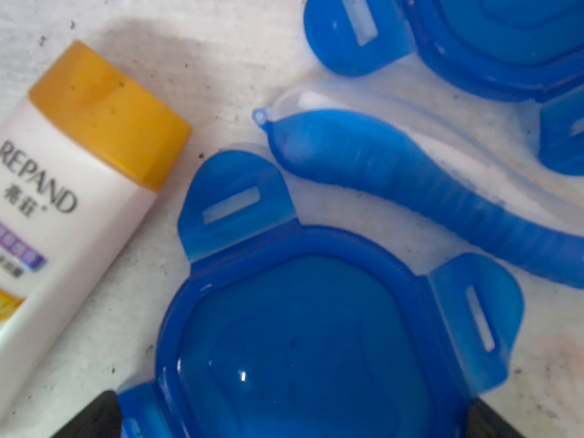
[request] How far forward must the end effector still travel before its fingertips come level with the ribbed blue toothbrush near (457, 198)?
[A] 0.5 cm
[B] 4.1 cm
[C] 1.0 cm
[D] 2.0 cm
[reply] D
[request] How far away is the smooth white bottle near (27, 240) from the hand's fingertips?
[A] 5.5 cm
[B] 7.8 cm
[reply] B
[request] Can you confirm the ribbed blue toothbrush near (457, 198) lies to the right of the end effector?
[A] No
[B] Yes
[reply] B
